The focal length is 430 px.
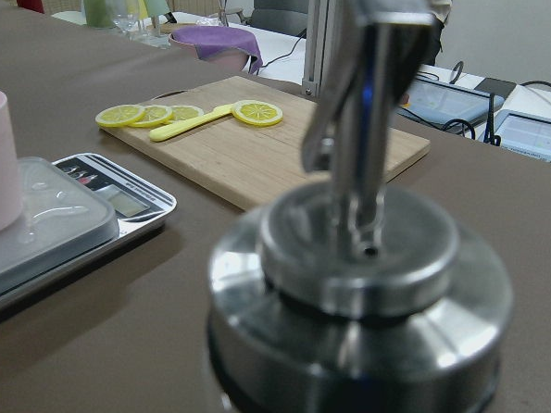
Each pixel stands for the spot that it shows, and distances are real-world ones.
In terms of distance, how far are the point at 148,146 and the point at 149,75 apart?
30.1 centimetres

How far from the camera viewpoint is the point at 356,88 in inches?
4.79

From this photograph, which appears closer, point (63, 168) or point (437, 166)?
point (63, 168)

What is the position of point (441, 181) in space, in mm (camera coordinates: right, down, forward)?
(176, -27, 451)

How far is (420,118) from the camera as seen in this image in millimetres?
793

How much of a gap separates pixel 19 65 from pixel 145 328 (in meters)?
0.661

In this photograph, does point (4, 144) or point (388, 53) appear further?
point (4, 144)

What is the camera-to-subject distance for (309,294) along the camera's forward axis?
133 millimetres

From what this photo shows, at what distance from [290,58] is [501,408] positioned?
1106 mm

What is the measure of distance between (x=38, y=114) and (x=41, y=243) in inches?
13.56

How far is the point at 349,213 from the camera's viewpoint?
0.141 m

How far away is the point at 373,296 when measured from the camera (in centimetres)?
12.9

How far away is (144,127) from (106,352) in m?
0.297

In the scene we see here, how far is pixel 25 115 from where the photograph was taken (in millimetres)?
559

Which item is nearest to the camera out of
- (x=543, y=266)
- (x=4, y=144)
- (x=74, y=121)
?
(x=4, y=144)

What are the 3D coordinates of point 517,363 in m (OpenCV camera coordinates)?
(0.151, 0.098, 0.264)

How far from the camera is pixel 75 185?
13.78 inches

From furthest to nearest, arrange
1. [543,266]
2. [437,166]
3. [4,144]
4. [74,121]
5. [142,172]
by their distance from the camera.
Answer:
[74,121], [437,166], [142,172], [543,266], [4,144]

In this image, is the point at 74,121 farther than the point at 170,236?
Yes

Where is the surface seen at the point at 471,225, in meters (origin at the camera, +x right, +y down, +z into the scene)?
(0.179, 0.017, 0.386)

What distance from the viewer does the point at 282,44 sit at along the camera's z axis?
1336mm

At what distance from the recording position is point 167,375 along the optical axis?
0.824 ft

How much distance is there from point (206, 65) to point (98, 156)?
15.88 inches
